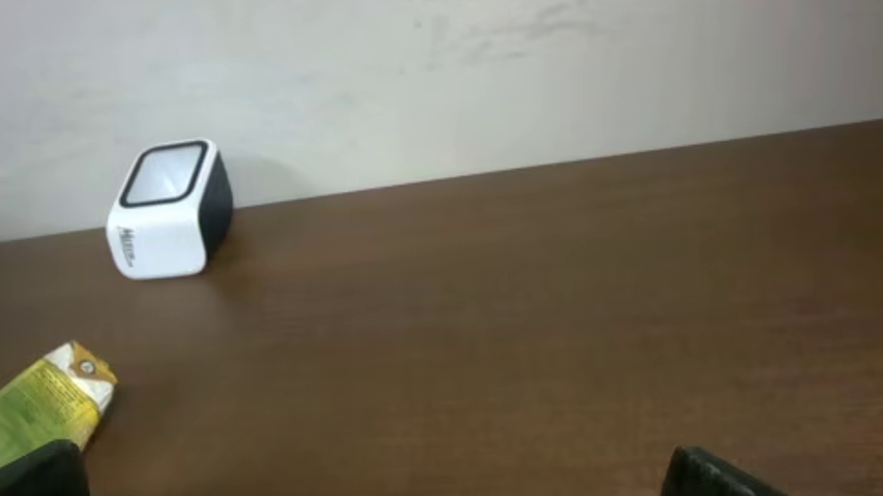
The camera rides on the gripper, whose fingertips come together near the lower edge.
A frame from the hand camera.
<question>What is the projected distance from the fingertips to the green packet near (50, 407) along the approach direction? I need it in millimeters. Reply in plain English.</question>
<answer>The forward offset of the green packet near (50, 407) from the gripper's fingertips along the gripper's pointing direction is 197mm.</answer>
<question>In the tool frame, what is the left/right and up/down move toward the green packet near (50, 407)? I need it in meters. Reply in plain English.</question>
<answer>Aligning the claw with the green packet near (50, 407) in the gripper's frame takes 0.184m to the left and 0.147m down.</answer>
